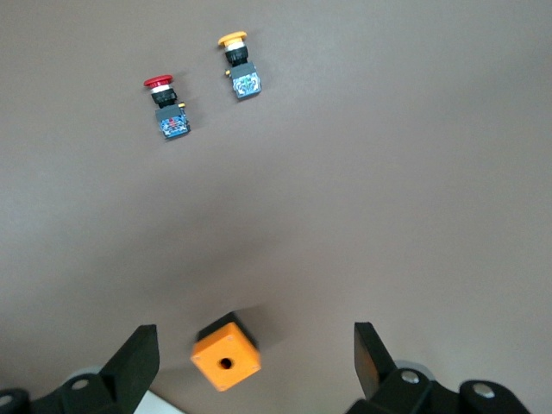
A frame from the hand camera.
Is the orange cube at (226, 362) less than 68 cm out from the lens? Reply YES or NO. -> YES
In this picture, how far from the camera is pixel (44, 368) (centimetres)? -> It's 54.1 cm away.
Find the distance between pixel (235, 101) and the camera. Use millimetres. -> Roughly 465 mm.
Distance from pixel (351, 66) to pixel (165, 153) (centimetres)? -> I get 29.1 cm.
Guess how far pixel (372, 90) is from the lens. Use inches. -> 18.9 in.
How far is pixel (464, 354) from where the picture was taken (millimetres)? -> It's about 619 mm away.
